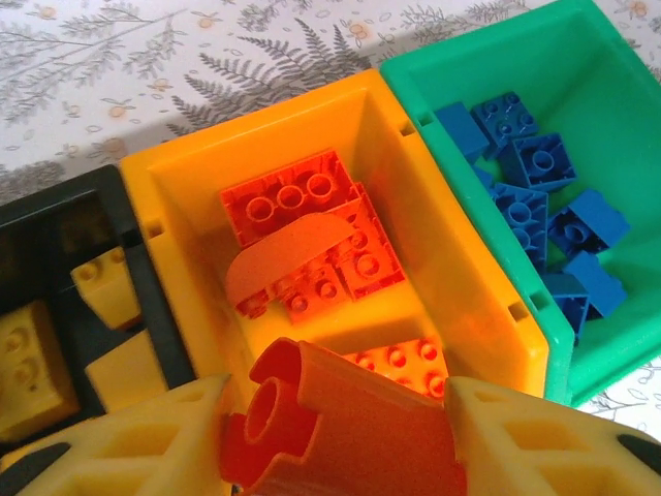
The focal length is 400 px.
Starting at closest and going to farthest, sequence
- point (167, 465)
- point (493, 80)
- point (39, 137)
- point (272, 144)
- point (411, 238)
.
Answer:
point (167, 465), point (272, 144), point (411, 238), point (493, 80), point (39, 137)

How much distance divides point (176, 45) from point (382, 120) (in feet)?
0.59

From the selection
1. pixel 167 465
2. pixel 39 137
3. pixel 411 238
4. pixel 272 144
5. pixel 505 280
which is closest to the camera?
pixel 167 465

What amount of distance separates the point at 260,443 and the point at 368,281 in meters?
0.15

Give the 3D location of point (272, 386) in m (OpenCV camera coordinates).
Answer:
(-0.013, 0.029, 0.084)

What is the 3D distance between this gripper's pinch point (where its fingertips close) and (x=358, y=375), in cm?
1.1

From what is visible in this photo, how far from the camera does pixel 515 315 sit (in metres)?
0.16

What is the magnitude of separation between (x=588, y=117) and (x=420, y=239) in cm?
12.3

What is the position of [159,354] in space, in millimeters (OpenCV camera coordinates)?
(-62, 38, 142)

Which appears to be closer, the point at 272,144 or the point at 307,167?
the point at 272,144

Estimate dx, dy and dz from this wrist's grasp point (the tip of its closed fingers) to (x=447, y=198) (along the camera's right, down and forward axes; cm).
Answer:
(4.5, -5.5, 7.2)

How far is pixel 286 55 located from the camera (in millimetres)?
276

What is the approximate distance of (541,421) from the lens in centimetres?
7.0

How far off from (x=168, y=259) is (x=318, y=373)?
0.311ft

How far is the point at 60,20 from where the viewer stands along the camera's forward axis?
0.896 ft

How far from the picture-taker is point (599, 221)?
215 millimetres

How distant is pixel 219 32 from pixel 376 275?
0.20m

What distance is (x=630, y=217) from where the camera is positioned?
0.22 metres

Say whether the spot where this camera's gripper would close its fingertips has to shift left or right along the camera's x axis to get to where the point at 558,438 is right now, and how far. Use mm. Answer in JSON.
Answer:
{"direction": "right", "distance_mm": 37}

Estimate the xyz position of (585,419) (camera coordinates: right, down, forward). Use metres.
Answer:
(0.044, 0.030, 0.069)

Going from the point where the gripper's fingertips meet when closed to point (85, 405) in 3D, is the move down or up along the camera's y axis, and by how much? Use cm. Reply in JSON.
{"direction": "down", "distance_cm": 4.6}

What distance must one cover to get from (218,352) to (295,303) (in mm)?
67

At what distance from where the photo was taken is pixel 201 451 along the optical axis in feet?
0.22

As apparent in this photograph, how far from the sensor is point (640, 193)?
21.1cm

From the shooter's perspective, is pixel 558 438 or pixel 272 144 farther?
pixel 272 144

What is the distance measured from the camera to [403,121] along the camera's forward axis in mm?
175

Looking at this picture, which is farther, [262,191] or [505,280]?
[262,191]
